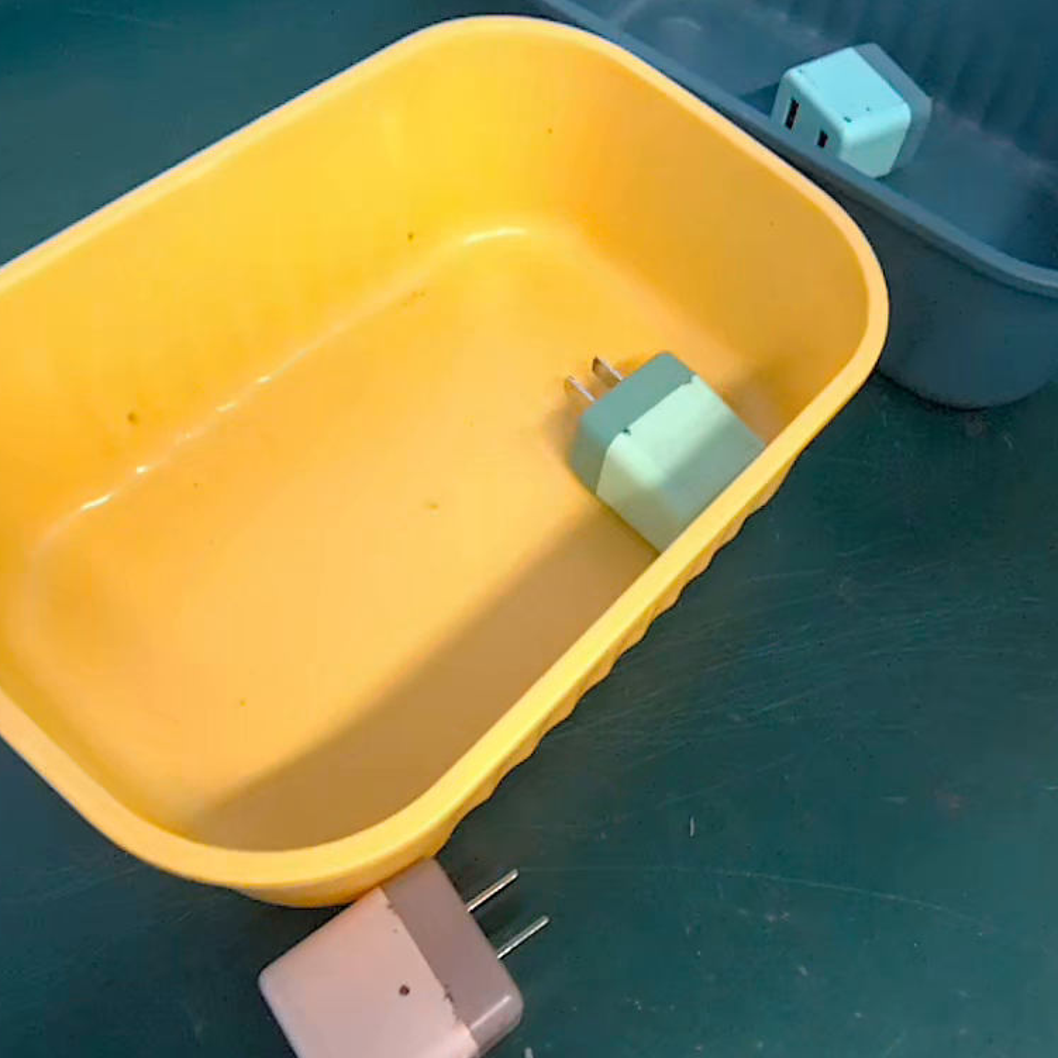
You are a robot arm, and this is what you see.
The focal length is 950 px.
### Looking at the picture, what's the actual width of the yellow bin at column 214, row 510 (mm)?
About 152 millimeters.

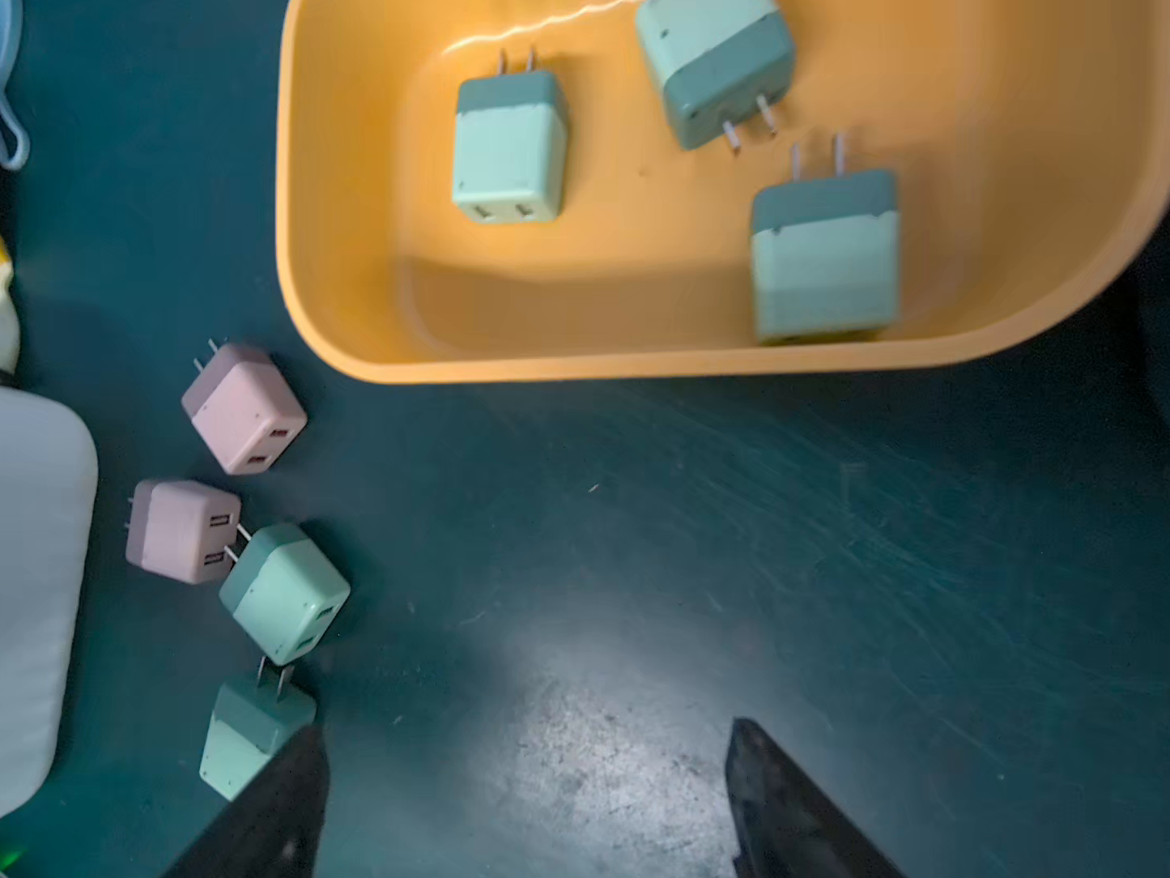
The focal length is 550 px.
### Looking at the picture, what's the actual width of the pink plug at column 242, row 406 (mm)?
About 46 millimeters.

